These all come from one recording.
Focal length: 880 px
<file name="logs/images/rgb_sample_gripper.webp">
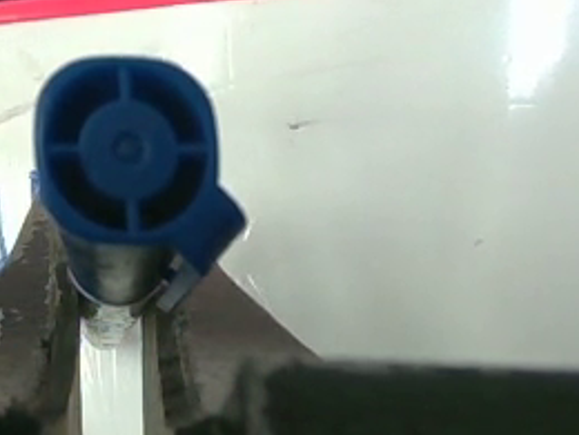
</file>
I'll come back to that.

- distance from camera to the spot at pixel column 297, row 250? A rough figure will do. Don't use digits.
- twenty centimetres
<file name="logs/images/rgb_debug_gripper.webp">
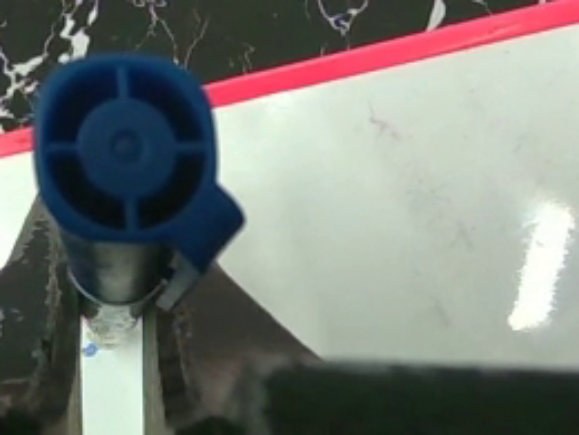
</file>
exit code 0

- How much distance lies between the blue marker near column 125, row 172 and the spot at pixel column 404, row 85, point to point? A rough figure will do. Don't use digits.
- sixteen centimetres
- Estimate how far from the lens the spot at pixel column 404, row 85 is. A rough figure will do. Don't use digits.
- twenty-one centimetres
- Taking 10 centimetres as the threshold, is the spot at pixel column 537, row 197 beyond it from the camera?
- yes
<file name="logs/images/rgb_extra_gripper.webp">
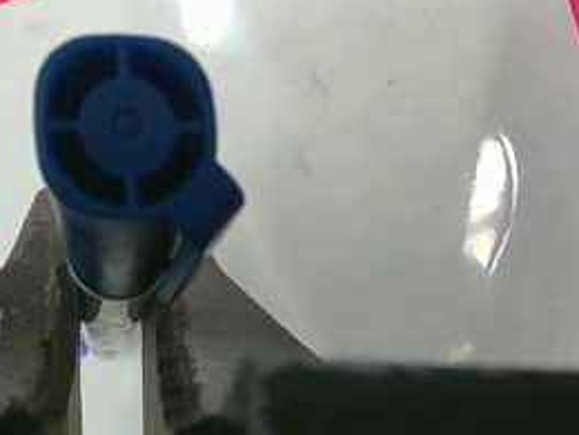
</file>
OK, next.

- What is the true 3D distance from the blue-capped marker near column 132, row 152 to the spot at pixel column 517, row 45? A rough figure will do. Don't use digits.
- sixteen centimetres
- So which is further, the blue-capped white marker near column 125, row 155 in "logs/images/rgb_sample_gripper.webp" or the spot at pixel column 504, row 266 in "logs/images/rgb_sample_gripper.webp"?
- the spot at pixel column 504, row 266 in "logs/images/rgb_sample_gripper.webp"
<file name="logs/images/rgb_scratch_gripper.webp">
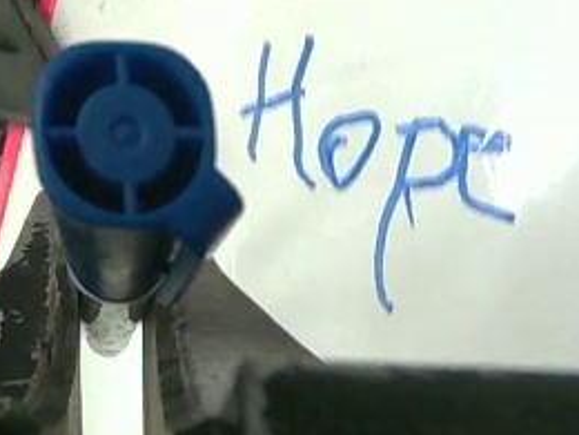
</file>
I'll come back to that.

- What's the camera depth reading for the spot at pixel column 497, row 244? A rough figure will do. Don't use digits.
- twenty-five centimetres
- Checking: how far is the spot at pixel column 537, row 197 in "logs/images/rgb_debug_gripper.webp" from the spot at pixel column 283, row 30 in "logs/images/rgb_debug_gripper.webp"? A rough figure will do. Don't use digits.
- twenty-seven centimetres
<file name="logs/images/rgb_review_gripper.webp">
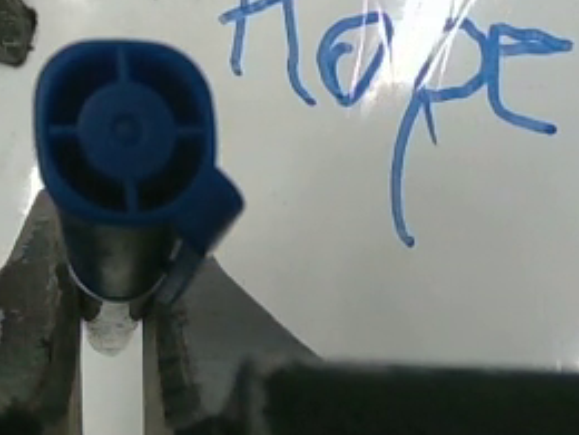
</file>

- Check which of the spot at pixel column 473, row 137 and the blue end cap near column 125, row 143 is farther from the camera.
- the spot at pixel column 473, row 137
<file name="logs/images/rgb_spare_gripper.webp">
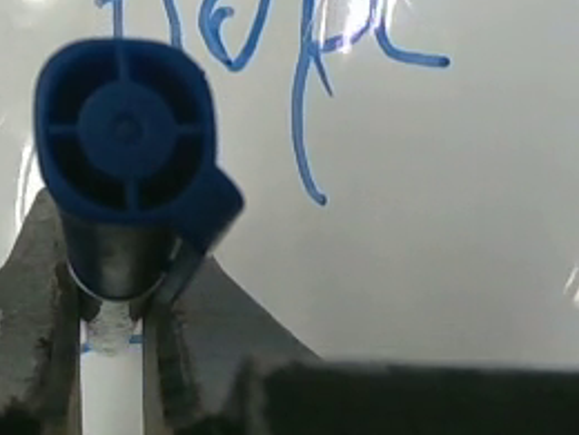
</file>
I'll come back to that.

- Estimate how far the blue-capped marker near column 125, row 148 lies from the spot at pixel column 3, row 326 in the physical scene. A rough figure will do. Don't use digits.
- three centimetres
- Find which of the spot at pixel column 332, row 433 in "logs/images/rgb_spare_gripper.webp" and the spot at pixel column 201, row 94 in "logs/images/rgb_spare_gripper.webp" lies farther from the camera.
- the spot at pixel column 201, row 94 in "logs/images/rgb_spare_gripper.webp"
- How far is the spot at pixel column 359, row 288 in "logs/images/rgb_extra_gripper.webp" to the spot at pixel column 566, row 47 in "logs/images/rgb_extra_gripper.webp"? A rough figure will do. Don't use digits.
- seven centimetres
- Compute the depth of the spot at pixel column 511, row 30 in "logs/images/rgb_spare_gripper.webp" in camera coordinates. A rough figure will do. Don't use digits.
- twenty centimetres
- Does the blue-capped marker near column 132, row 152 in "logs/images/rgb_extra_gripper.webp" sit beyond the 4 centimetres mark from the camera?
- yes
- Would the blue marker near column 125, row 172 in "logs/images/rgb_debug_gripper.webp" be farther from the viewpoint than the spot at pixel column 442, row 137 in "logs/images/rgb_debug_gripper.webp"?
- no
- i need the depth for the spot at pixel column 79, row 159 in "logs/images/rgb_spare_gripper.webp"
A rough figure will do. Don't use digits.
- six centimetres
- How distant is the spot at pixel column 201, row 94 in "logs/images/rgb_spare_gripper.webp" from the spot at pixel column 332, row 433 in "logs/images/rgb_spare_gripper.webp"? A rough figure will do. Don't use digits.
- three centimetres
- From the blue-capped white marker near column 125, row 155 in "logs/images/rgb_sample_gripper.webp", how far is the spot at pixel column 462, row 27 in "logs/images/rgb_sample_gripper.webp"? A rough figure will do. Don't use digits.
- fourteen centimetres
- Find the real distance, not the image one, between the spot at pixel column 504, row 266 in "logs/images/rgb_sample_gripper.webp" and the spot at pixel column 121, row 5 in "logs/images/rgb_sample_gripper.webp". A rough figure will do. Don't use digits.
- ten centimetres
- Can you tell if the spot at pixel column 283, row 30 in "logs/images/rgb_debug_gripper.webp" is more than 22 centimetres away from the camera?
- yes
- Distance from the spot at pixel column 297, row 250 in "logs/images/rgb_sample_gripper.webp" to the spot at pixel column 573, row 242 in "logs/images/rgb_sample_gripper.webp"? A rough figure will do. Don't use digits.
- six centimetres
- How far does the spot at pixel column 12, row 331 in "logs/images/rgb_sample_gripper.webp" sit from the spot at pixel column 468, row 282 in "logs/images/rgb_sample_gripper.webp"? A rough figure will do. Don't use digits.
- thirteen centimetres
